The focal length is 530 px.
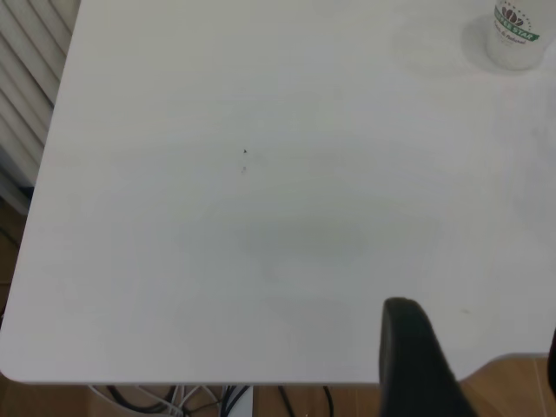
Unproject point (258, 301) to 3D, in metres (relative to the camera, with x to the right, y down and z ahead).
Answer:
(-0.024, 0.080, 0.491)

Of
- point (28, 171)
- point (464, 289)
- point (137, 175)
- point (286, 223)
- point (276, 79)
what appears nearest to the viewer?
point (464, 289)

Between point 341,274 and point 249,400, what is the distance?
820 mm

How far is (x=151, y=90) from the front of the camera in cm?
60.7

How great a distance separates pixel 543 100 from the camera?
563 millimetres

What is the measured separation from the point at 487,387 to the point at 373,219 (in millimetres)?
889

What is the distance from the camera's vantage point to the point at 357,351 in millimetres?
466

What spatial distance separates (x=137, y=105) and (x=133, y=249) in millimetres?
175

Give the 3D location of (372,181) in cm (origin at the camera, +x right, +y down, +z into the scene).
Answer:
(8.9, -3.4, 53.6)

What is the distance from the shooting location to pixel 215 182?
21.62 inches

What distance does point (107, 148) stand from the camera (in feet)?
1.893

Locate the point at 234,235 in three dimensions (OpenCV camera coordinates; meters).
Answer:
(-0.048, 0.021, 0.521)

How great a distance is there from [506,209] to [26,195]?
46.95 inches

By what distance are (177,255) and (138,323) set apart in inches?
2.84

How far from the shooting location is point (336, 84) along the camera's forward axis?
1.939ft

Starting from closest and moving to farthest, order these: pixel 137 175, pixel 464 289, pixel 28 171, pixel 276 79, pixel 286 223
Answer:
pixel 464 289, pixel 286 223, pixel 137 175, pixel 276 79, pixel 28 171

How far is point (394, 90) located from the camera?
0.582 m

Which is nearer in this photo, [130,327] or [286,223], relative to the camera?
[130,327]

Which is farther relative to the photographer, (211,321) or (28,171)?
(28,171)

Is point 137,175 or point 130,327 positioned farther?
point 137,175

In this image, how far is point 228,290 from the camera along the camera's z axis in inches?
19.61

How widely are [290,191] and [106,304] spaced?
207 millimetres

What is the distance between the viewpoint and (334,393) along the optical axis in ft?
3.996
